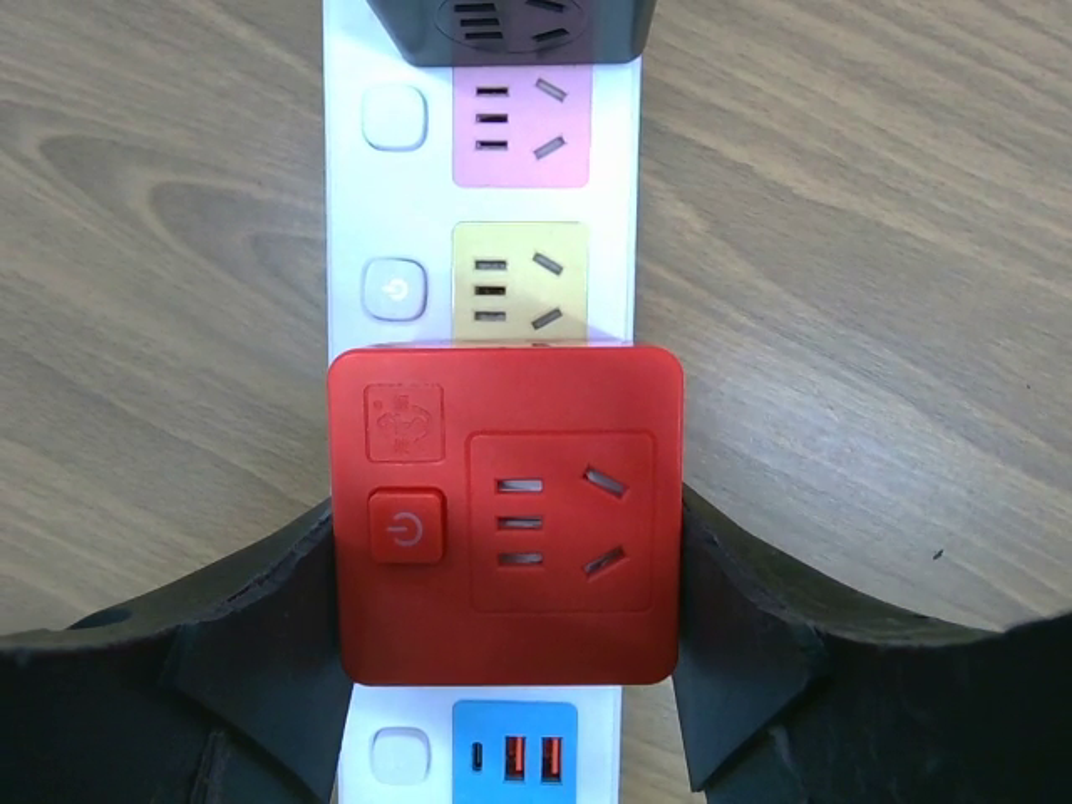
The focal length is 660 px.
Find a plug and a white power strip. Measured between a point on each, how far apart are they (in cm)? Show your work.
Plug: pixel (508, 478), depth: about 11.3 cm
White power strip: pixel (396, 201), depth: about 16.1 cm
Difference across the image: about 6.9 cm
Depth difference = 16.1 - 11.3 = 4.8 cm
Total distance = sqrt(difference across the image^2 + depth difference^2) = sqrt(6.9^2 + 4.8^2) = 8.4 cm
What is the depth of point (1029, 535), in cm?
19.1
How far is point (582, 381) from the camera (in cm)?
11.1
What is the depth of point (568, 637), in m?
0.12
